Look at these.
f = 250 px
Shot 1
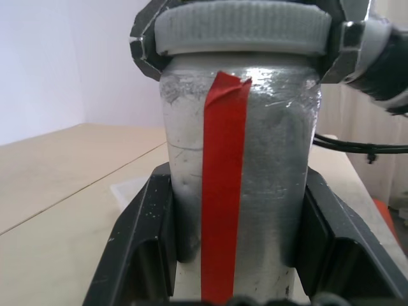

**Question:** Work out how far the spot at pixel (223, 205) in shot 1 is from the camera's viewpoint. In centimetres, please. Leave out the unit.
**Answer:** 6.3

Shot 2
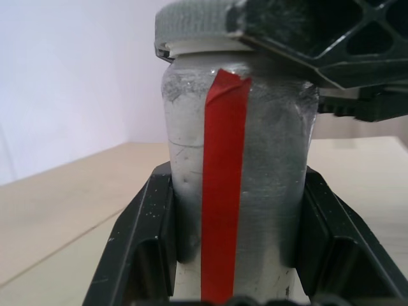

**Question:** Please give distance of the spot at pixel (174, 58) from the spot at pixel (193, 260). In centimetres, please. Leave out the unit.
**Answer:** 5.8

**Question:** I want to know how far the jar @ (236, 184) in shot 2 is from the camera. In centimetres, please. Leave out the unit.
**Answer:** 6.1

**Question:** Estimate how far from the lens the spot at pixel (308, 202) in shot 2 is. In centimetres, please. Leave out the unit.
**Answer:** 6.8

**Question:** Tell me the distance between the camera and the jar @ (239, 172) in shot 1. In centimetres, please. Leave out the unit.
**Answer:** 6.0

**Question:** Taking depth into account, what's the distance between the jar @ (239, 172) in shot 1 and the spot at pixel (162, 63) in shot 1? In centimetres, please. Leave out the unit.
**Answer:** 3.6

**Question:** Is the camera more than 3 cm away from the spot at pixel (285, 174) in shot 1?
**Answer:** yes

